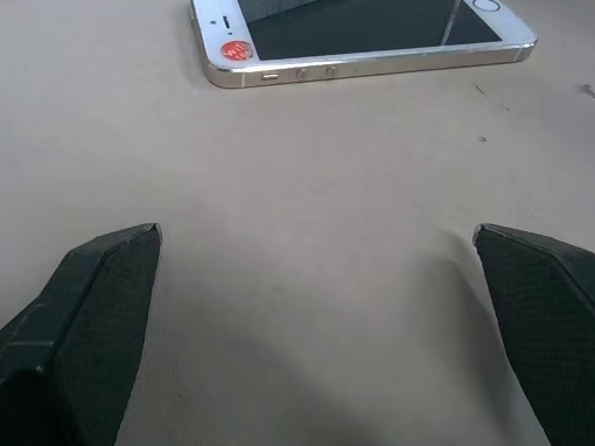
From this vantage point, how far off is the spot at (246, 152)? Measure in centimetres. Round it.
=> 13 centimetres.
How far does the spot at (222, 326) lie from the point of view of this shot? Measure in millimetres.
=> 97 millimetres.
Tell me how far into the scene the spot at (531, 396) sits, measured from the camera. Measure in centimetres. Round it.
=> 8 centimetres.
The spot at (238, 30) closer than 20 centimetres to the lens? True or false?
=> True.
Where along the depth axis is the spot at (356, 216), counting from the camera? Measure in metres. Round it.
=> 0.12 metres.
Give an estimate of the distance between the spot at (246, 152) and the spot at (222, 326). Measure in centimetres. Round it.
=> 5 centimetres.
